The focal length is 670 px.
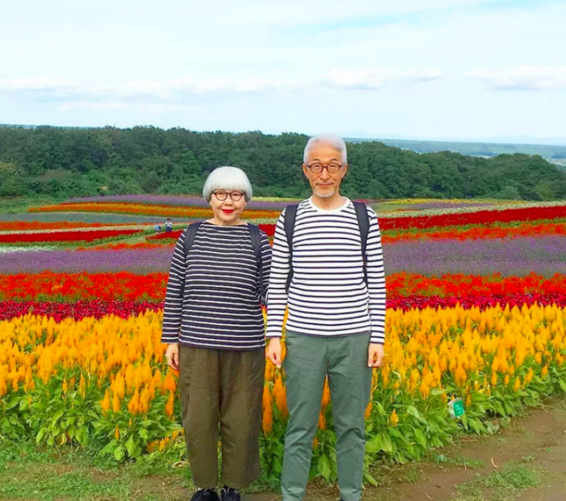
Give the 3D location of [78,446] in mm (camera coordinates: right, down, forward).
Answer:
(-1359, 1302, 4441)

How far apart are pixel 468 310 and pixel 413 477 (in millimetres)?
2711

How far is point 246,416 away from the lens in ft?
11.9

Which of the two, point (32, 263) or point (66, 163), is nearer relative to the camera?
point (32, 263)

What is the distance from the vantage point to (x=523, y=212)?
22.6 m

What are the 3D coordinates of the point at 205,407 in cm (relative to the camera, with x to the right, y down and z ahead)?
(-41, 84, 358)

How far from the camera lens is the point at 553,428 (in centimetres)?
503

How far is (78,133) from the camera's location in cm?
7050

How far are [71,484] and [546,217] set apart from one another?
797 inches

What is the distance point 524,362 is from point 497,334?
0.72 m

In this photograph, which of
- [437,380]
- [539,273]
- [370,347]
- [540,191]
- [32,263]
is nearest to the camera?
[370,347]

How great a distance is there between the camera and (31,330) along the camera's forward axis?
20.0 ft

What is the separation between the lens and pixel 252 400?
3.63 metres

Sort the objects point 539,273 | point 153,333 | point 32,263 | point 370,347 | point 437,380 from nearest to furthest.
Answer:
point 370,347, point 437,380, point 153,333, point 539,273, point 32,263

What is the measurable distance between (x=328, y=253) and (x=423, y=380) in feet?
5.32

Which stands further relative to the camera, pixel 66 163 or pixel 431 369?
pixel 66 163

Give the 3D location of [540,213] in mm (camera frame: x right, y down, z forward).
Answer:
(8524, -1221, 22141)

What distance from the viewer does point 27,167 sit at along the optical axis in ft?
216

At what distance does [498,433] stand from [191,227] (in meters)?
2.84

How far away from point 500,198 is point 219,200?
62.8 m

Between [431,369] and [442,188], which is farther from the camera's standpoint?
[442,188]

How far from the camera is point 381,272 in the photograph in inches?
133

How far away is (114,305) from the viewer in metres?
8.97
